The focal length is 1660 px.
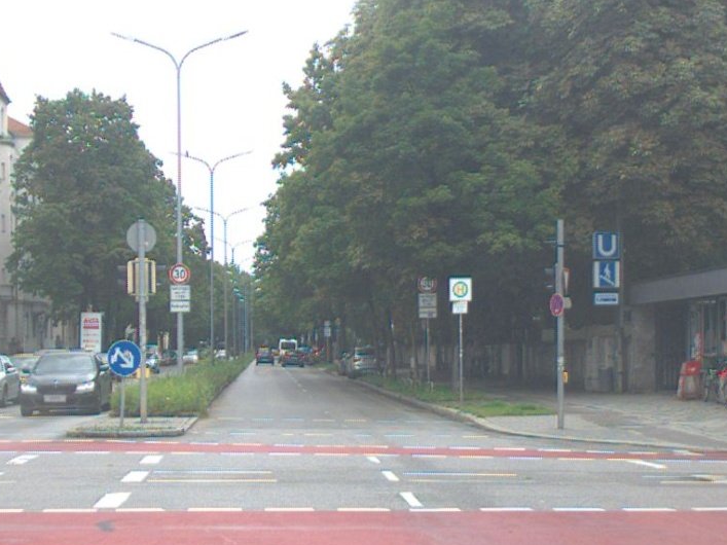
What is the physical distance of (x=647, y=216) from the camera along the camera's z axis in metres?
46.6

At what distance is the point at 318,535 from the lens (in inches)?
541

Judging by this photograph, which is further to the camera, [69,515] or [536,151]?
[536,151]

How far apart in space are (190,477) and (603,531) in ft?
22.7

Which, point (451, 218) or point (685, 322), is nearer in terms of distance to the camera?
point (685, 322)

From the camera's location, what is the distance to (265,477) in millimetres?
19558

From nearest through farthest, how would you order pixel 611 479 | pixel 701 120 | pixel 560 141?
pixel 611 479 < pixel 701 120 < pixel 560 141

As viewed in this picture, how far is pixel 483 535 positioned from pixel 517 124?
36.6m

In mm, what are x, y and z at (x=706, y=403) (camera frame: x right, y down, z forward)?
(7963, 2911, 38745)

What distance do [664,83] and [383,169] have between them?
318 inches

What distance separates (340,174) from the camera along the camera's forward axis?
47.4 m

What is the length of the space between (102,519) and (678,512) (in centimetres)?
535

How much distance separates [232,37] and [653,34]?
40.9 feet

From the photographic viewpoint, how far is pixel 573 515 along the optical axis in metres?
15.3

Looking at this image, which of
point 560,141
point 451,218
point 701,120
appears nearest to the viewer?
point 701,120

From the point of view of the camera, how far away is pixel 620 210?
4770cm

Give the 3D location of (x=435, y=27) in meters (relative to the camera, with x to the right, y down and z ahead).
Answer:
(2.06, -6.69, 48.06)

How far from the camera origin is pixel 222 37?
50.0m

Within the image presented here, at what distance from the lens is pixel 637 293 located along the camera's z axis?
47.2 meters

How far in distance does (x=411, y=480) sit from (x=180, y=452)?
5948mm

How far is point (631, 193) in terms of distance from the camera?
46727mm

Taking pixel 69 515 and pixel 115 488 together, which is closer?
pixel 69 515

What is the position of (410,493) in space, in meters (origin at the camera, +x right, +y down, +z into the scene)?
(0.50, 2.25, 17.65)
